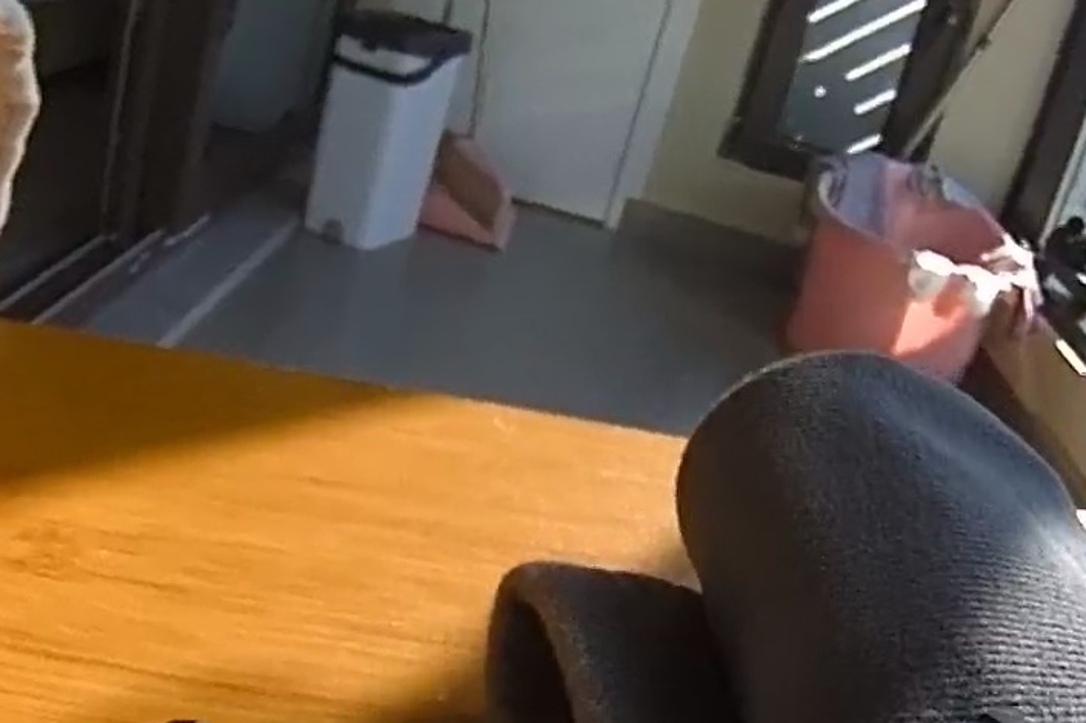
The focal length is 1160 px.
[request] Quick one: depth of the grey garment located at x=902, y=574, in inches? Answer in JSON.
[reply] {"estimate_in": 6.8}
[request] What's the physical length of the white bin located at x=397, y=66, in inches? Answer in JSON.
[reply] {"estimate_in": 16.4}
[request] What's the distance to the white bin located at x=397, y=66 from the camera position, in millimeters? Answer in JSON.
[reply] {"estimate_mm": 1842}
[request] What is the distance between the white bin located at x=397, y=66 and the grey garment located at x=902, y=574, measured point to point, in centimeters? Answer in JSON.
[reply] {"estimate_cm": 183.4}
